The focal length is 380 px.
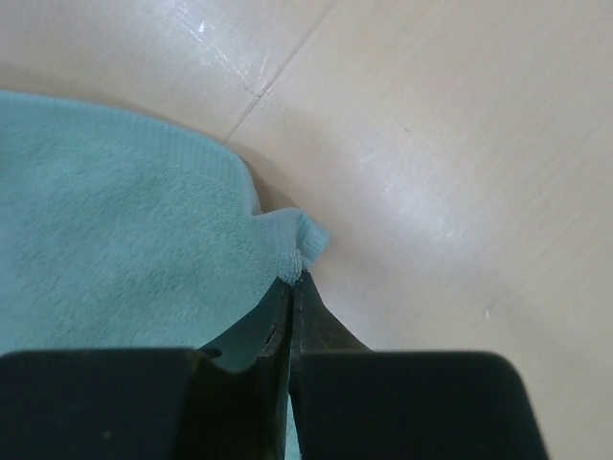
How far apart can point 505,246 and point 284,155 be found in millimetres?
102

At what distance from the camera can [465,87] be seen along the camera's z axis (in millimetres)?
143

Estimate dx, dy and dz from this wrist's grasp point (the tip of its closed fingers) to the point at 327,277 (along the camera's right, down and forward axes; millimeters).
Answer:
(13, -1, 9)

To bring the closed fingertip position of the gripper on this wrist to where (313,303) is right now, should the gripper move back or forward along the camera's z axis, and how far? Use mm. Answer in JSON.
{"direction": "back", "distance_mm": 41}

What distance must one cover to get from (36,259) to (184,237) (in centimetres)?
5.8

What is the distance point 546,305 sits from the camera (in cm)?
17.3

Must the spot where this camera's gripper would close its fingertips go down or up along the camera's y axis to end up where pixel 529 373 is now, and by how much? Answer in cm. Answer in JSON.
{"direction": "down", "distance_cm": 5.0}

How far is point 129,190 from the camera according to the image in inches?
5.54

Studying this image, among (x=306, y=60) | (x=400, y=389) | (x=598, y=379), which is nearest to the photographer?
(x=400, y=389)

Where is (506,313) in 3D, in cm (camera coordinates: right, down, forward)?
(9.1, 3.7, 17.3)

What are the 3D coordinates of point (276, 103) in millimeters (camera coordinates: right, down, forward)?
(-12, -47, 138)

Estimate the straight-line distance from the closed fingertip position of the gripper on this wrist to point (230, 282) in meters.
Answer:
0.026

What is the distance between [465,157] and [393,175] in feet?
0.100

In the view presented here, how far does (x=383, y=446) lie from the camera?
2.9 cm

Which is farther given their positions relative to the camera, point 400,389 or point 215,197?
point 215,197

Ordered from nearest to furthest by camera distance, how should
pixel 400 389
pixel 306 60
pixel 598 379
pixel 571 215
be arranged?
pixel 400 389
pixel 306 60
pixel 571 215
pixel 598 379

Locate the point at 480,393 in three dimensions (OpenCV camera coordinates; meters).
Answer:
(0.014, 0.013, 0.031)

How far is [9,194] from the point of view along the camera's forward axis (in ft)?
0.456

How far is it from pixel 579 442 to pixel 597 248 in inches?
4.35

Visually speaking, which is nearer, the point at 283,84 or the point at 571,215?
the point at 283,84

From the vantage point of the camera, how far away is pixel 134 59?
12.9cm

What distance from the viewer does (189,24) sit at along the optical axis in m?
0.128

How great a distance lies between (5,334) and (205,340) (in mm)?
79

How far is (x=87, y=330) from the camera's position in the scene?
0.496 feet

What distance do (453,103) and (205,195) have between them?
0.332 ft

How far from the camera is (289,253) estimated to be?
14.1cm

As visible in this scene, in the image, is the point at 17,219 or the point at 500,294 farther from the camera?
the point at 500,294
